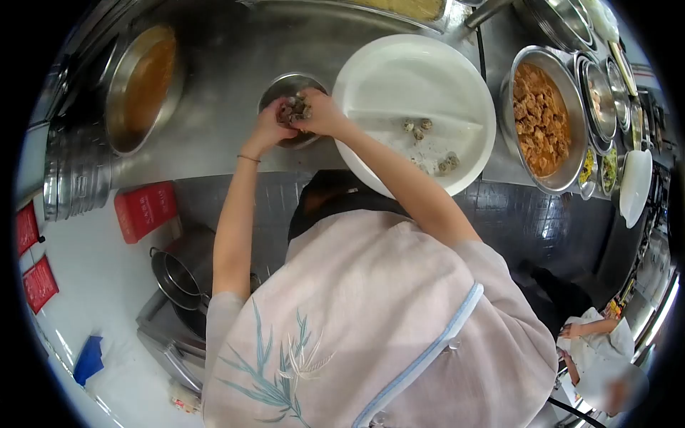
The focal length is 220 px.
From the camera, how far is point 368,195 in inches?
19.82

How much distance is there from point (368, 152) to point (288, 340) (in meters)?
0.272

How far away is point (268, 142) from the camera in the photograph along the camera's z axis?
343 mm

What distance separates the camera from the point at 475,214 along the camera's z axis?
4.787ft

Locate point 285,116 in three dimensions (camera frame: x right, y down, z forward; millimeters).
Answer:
(-139, -206, 419)

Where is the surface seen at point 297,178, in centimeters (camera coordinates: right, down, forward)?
(-32.9, -21.8, 131.1)

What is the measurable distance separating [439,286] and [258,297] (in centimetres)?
17.4

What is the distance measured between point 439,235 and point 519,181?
464 millimetres

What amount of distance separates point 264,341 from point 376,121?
0.475m

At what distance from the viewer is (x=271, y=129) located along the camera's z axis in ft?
1.149

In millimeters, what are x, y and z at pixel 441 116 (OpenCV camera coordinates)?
(215, -233, 455)

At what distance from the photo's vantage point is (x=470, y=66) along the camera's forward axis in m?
0.370

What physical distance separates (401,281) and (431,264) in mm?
34

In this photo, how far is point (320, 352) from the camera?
0.163 metres

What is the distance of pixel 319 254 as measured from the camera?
0.264 m

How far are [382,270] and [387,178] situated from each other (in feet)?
0.499

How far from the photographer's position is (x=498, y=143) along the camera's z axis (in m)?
0.477

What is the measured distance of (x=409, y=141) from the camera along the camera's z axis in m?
0.486
